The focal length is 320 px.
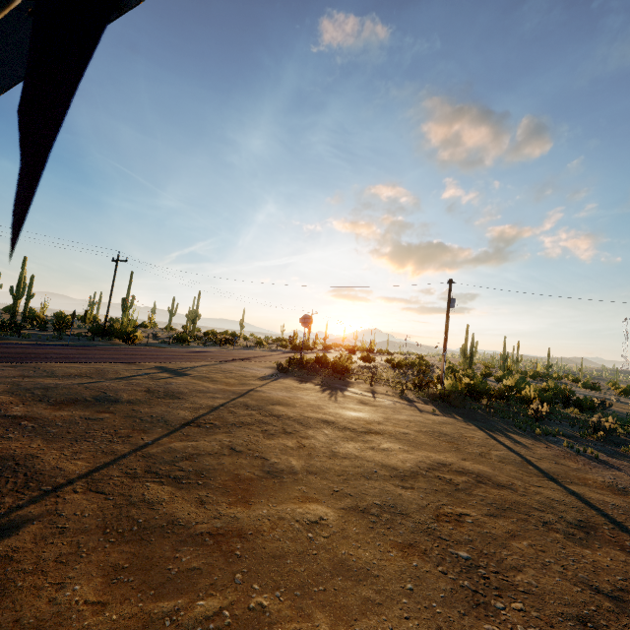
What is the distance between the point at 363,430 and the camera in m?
11.1

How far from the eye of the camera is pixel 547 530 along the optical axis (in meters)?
6.16

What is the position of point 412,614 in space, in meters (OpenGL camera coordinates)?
(1.18, -3.61, -3.80)

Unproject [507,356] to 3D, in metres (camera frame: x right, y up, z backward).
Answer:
(43.11, -9.37, -70.56)

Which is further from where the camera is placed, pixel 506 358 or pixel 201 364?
pixel 506 358

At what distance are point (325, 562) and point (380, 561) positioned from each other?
0.84 m

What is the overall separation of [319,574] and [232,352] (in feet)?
102

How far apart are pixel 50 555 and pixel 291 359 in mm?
22728

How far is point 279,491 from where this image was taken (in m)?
6.34

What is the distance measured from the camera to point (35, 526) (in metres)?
4.42

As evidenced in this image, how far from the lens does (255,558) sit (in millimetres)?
4387

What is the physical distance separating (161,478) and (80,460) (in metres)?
1.86

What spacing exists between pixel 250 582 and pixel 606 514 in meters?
8.19

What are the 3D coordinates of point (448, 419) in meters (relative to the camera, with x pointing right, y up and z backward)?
(6.38, -5.02, -15.08)

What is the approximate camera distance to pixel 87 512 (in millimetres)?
4863

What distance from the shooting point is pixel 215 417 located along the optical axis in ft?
34.0

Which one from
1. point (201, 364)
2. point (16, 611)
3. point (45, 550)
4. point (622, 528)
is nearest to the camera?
point (16, 611)

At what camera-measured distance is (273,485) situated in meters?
6.54

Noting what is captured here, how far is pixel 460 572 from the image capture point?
4.64 m

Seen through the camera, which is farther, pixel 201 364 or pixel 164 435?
pixel 201 364

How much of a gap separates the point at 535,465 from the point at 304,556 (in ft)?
29.9

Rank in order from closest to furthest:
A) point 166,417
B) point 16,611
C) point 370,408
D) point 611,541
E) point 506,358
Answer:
1. point 16,611
2. point 611,541
3. point 166,417
4. point 370,408
5. point 506,358

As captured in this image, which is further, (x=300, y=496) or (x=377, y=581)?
(x=300, y=496)
